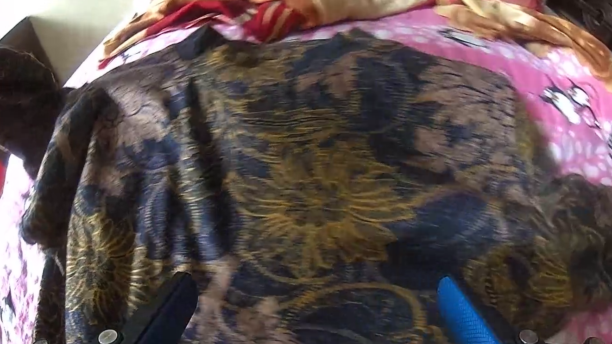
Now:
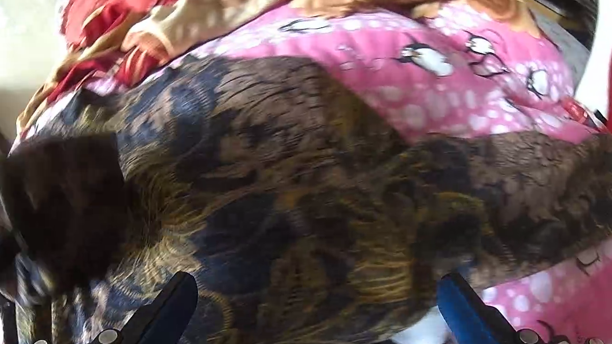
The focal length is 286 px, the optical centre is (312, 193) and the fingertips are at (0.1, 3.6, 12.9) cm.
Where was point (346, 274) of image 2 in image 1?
[527, 281]
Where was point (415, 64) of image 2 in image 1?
[555, 106]
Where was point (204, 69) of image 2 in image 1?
[396, 50]
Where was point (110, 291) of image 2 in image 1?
[239, 268]
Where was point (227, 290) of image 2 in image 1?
[419, 286]
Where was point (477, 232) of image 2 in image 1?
[596, 263]
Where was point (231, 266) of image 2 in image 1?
[427, 261]
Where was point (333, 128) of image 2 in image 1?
[519, 149]
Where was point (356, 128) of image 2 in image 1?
[534, 155]
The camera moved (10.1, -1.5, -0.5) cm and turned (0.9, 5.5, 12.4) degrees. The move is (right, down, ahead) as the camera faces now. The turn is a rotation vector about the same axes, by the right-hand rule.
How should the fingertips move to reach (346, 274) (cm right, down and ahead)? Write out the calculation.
Same point in image 1: (527, 281)
Lens distortion: too large to triangulate
Estimated depth ≈ 13.7 cm
Right of the camera = (x − centre x) × depth ÷ focal length = (346 − 312) × 13.7 ÷ 286 = 1.6 cm
Down from the camera = (y − centre y) × depth ÷ focal length = (274 − 193) × 13.7 ÷ 286 = 3.9 cm
Offset = (right, down, depth) − fingertips = (1.6, 3.9, 13.7) − (0.1, 3.6, 12.9) = (1.5, 0.3, 0.8) cm
Between the fingers? maybe
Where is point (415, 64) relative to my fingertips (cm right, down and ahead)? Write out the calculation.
Same point in image 1: (555, 106)
Lens distortion: too large to triangulate
Estimated depth ≈ 21.6 cm
Right of the camera ≈ 8.8 cm
Down from the camera ≈ -11.1 cm
Offset = (right, down, depth) − fingertips = (8.8, -11.1, 21.6) − (0.1, 3.6, 12.9) = (8.7, -14.7, 8.7) cm
Between the fingers? no
